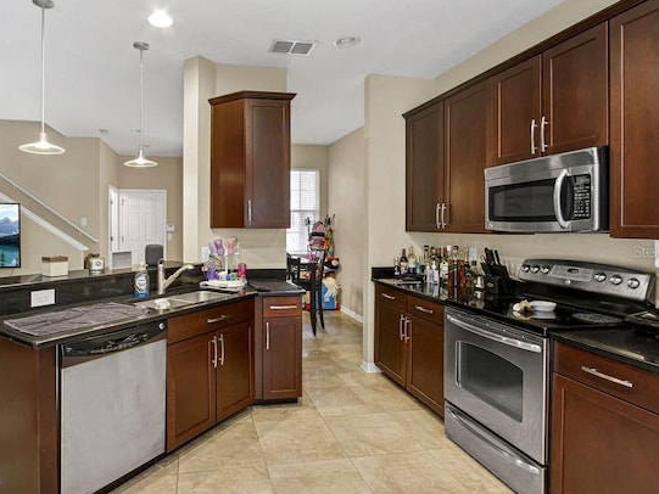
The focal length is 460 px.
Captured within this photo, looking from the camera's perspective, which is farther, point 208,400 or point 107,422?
point 208,400

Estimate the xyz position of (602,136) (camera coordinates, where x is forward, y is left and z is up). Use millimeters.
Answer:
(2321, -1338, 541)

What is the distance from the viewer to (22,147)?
3.29m

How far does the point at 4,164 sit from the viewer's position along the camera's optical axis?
261 inches

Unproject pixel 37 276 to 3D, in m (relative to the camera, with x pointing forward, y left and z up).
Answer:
(2.74, 1.76, -0.18)

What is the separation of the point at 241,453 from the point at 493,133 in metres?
2.63

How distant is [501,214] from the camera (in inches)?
119

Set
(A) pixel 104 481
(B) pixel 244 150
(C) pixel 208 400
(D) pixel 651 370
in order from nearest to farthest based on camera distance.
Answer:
(D) pixel 651 370, (A) pixel 104 481, (C) pixel 208 400, (B) pixel 244 150

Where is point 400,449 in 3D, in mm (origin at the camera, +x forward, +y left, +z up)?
(2888, -438, -1264)

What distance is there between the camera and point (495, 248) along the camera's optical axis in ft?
12.2

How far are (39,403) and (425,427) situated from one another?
7.77 ft

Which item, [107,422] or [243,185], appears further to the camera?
[243,185]

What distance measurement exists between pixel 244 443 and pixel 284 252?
1.79m

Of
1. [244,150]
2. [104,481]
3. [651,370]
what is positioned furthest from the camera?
[244,150]

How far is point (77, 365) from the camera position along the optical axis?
6.92 feet

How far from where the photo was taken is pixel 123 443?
92.8 inches

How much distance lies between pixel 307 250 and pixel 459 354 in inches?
195

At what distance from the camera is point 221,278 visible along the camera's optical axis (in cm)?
366

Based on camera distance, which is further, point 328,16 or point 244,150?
point 244,150

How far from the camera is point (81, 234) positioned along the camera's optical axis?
281 inches

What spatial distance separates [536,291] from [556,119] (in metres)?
1.09

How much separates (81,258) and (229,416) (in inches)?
174

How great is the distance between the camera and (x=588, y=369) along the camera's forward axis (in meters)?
1.99
